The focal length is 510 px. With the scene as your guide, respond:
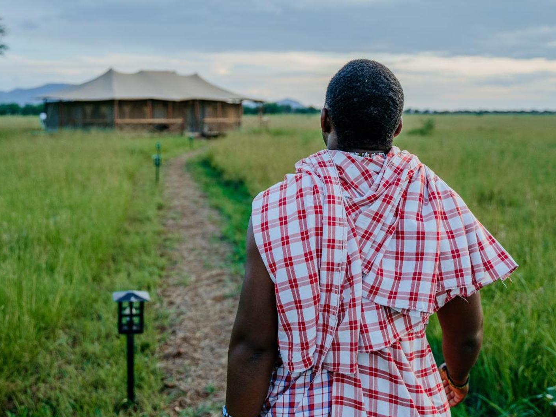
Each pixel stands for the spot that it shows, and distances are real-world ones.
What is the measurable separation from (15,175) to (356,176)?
30.9 ft

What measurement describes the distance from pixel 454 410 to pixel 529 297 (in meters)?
1.19

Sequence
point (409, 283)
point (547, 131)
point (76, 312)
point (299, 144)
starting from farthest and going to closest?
point (547, 131), point (299, 144), point (76, 312), point (409, 283)

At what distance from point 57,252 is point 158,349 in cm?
194

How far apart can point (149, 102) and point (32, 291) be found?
79.6 feet

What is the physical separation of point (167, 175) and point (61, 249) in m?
7.76

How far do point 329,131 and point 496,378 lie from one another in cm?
238

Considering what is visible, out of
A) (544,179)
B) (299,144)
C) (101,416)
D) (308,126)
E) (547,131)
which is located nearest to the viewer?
(101,416)

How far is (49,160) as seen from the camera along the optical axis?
1105 centimetres

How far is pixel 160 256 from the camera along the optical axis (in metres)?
6.10

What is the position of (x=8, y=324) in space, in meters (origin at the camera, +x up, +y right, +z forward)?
(-0.81, -1.88, 3.51)

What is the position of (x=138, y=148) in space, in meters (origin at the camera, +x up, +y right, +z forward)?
(1.92, -4.45, 16.01)

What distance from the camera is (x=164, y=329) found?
431 centimetres

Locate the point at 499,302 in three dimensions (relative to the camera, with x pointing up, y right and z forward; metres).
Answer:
(-0.67, 1.59, 3.84)

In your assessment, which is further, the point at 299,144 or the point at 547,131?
the point at 547,131

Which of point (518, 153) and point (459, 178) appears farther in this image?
point (518, 153)

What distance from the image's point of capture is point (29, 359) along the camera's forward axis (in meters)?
3.43

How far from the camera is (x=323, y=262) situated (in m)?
1.24

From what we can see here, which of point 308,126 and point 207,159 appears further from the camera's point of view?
point 308,126

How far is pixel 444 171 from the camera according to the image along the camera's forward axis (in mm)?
10138

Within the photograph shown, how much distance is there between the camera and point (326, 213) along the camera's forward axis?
123 centimetres

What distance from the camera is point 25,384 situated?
3.22 m

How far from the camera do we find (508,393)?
2.97 metres
